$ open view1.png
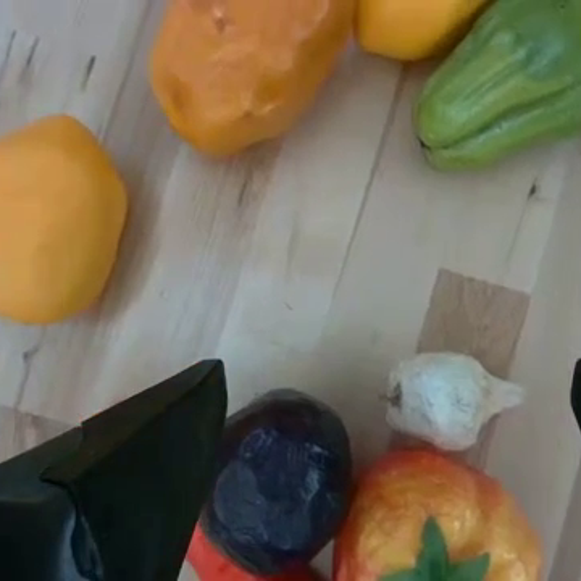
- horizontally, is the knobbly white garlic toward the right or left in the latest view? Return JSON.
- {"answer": "right"}
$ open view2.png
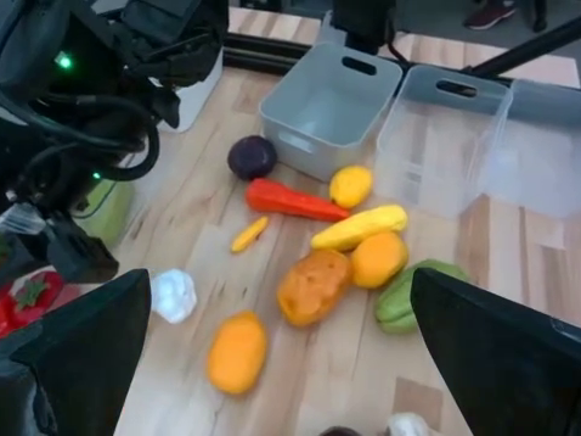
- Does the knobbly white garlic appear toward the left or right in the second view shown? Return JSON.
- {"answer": "left"}
